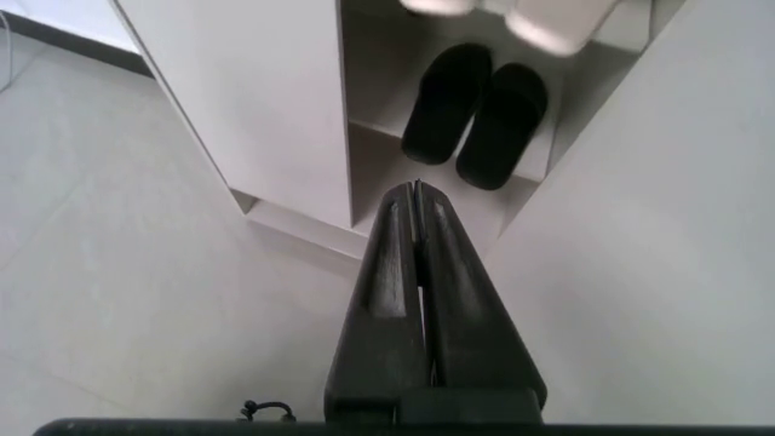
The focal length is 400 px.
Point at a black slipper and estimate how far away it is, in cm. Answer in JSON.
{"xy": [455, 78], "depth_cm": 62.0}
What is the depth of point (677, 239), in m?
0.311
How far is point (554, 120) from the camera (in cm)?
62.7
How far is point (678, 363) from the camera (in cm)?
31.9
